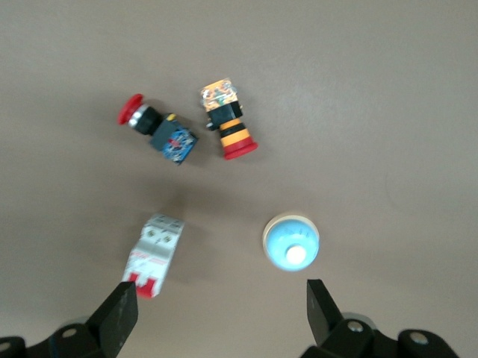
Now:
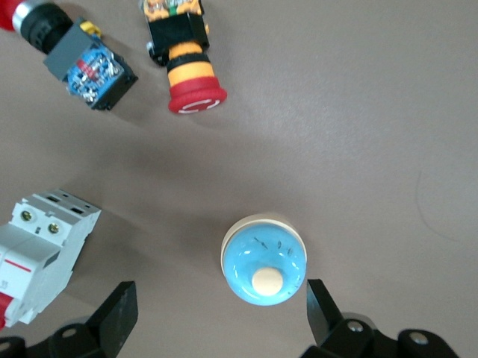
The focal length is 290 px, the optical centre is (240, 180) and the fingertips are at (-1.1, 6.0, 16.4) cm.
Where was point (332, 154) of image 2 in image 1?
[328, 169]
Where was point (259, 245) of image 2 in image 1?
[287, 233]
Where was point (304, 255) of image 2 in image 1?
[317, 236]
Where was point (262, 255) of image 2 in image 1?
[290, 239]
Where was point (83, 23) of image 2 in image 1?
[168, 116]
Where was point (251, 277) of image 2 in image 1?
[285, 254]
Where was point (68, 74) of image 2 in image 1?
[163, 148]
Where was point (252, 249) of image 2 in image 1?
[284, 236]
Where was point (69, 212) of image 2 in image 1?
[172, 227]
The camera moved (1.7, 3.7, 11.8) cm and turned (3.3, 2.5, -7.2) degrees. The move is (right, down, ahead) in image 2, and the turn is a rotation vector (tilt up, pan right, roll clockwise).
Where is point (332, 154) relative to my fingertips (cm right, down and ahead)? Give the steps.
Match in image 1: (328, 169)
Lens distortion: small
With the camera's turn undone = (328, 169) rotated by (-3.3, -2.5, 7.2) degrees = (314, 196)
Parallax in y = 196 − 154 = 42 px
Pixels from centre = 196 − 180 = 16 px
Depth = (focal length × move down − pixels from centre × move ahead) / parallax = (290 × 3.7 − 16 × 11.8) / 42 = (1073 − 188.8) / 42 = 884.2 / 42 = 21.1 cm
Right of the camera = (x − centre x) × depth / focal length = (332 − 240) × 21.1 / 290 = 6.7 cm
Down from the camera = (y − centre y) × depth / focal length = (154 − 180) × 21.1 / 290 = -1.9 cm
Offset = (right, down, depth) − fingertips = (6.7, -1.9, 21.1) − (-1.1, 6.0, 16.4) = (7.8, -7.9, 4.7) cm
Would the fingertips close on that exact spot? no
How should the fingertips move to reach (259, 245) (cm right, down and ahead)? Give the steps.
Match in image 1: (287, 233)
Lens distortion: small
With the camera's turn undone = (287, 233) rotated by (-3.3, -2.5, 7.2) degrees = (267, 255)
Parallax in y = 255 − 245 = 10 px
Pixels from centre = 255 − 180 = 75 px
Depth = (focal length × move down − pixels from centre × move ahead) / parallax = (290 × 3.7 − 75 × 11.8) / 10 = (1073 − 885) / 10 = 188 / 10 = 18.8 cm
Right of the camera = (x − centre x) × depth / focal length = (259 − 240) × 18.8 / 290 = 1.2 cm
Down from the camera = (y − centre y) × depth / focal length = (245 − 180) × 18.8 / 290 = 4.2 cm
Offset = (right, down, depth) − fingertips = (1.2, 4.2, 18.8) − (-1.1, 6.0, 16.4) = (2.3, -1.8, 2.4) cm
Would the fingertips close on that exact spot? no
